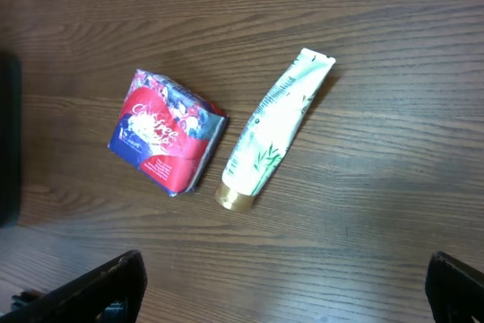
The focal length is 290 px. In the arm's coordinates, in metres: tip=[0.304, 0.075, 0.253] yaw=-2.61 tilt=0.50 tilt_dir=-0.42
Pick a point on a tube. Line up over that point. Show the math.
Tube: at (273, 124)
Where the gripper would land: (351, 184)
Gap right in the picture: about -0.086 m
Gap up in the picture: about 0.069 m
Picture right, in the arm's axes = (cos(yaw), sin(yaw)) = (cos(-2.61), sin(-2.61)) = (-0.862, -0.507)
Picture up, in the arm's axes = (-sin(yaw), cos(yaw)) = (0.507, -0.862)
Move = gap right * picture right + gap up * picture up = -0.086 * (-0.862, -0.507) + 0.069 * (0.507, -0.862) = (0.109, -0.016) m
Goal = tip + move = (0.304, 0.075) + (0.109, -0.016) = (0.413, 0.059) m
Distance to move = sqrt(0.109^2 + (-0.016)^2) = 0.110 m
Lined up before the move (within 0.02 m)? 0.110 >= 0.02, so no
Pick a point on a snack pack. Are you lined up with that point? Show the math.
Snack pack: at (170, 126)
Where the gripper would land: (351, 184)
Gap right in the picture: about -0.212 m
Gap up in the picture: about 0.068 m
Picture right, in the arm's axes = (cos(yaw), sin(yaw)) = (cos(-2.61), sin(-2.61)) = (-0.862, -0.507)
Picture up, in the arm's axes = (-sin(yaw), cos(yaw)) = (0.507, -0.862)
Move = gap right * picture right + gap up * picture up = -0.212 * (-0.862, -0.507) + 0.068 * (0.507, -0.862) = (0.217, 0.049) m
Goal = tip + move = (0.304, 0.075) + (0.217, 0.049) = (0.521, 0.124) m
Distance to move = sqrt(0.217^2 + 0.049^2) = 0.222 m
Lined up (within 0.02 m)? 0.222 >= 0.02, so no
